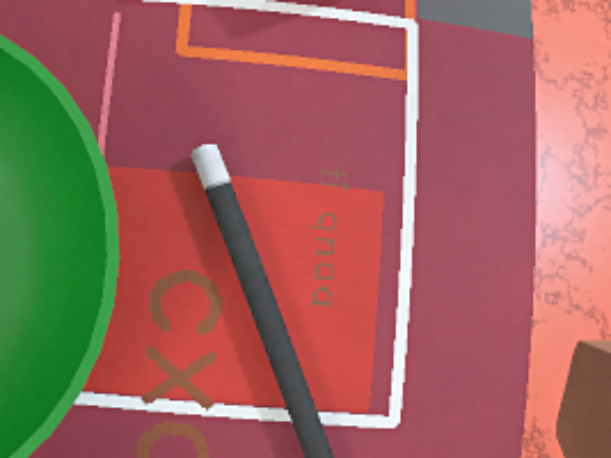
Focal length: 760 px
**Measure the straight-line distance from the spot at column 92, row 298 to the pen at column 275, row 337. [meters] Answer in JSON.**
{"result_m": 0.053}

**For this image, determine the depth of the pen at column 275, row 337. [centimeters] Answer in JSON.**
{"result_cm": 20.9}

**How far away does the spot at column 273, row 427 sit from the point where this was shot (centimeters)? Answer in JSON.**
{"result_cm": 21.3}

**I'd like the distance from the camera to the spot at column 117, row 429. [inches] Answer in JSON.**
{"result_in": 8.1}

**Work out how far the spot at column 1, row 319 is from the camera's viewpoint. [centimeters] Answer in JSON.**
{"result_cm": 20.2}

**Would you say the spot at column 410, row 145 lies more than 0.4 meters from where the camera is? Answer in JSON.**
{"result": false}

